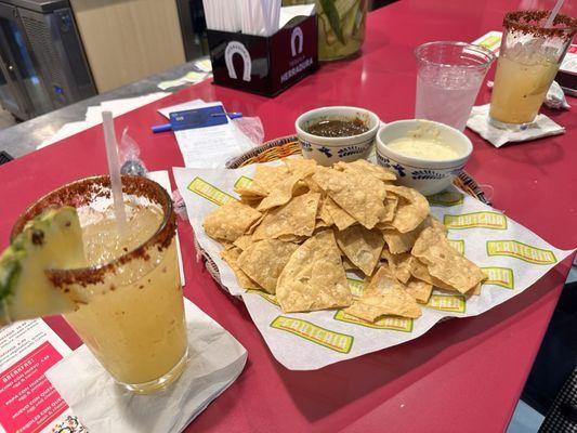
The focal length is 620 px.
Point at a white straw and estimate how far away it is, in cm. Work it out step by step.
Pixel: (114, 170)
Endpoints: (106, 112), (122, 233)
Size in pixels = √((122 − 106)² + (233 − 112)²) = 122 px
Actual size ≈ 7.2 cm
Distance from the camera = focal length × actual size ÷ size in pixels = 620 × 7.2 ÷ 122 = 36.6 cm
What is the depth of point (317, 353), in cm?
41.7
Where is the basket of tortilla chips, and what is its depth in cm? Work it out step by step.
Pixel: (352, 253)
Endpoints: (196, 234), (540, 276)
Size in pixels = √((540 − 196)² + (276 − 234)²) = 347 px
Actual size ≈ 27.4 cm
Distance from the camera = focal length × actual size ÷ size in pixels = 620 × 27.4 ÷ 347 = 49.0 cm
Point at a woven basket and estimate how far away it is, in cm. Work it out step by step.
Pixel: (294, 148)
Endpoints: (195, 237), (466, 172)
Size in pixels = √((466 − 195)² + (237 − 172)²) = 279 px
Actual size ≈ 28.2 cm
Distance from the camera = focal length × actual size ÷ size in pixels = 620 × 28.2 ÷ 279 = 62.7 cm
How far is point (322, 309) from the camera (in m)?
0.457
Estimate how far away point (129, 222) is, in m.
0.388
